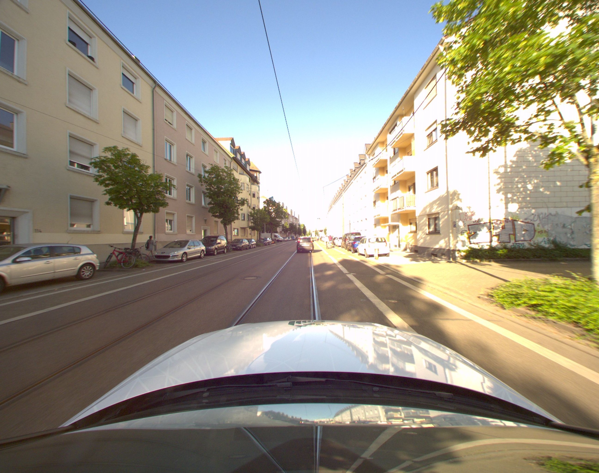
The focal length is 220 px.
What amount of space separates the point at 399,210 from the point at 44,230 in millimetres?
20777

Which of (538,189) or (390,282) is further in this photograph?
(538,189)

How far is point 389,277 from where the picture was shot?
8211mm

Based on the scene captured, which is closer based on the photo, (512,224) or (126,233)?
(512,224)

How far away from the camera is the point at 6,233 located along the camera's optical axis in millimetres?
10067

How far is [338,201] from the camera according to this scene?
57.0m

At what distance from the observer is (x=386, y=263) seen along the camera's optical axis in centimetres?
1186

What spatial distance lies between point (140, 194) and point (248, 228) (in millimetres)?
31918

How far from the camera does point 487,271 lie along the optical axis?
8.16m

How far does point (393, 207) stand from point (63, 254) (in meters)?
19.7

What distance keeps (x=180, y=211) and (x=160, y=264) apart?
9114 millimetres

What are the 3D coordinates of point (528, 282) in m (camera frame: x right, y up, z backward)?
(4.93, -1.01, -4.91)

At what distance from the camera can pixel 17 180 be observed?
30.9ft

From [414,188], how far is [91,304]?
19186 millimetres

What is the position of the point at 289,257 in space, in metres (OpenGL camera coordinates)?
(-1.03, -1.59, -16.33)

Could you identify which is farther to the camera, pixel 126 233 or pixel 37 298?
pixel 126 233

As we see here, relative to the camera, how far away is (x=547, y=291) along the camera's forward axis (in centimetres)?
407

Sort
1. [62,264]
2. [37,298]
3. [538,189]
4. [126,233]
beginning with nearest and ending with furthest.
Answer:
[37,298] → [62,264] → [538,189] → [126,233]

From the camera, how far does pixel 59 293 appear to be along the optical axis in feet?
22.2

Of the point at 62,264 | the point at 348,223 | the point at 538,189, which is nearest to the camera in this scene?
the point at 62,264

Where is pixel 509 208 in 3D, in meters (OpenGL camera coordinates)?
(10.76, 1.36, -11.70)

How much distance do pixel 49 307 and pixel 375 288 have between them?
26.4 feet

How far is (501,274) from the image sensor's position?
24.9ft
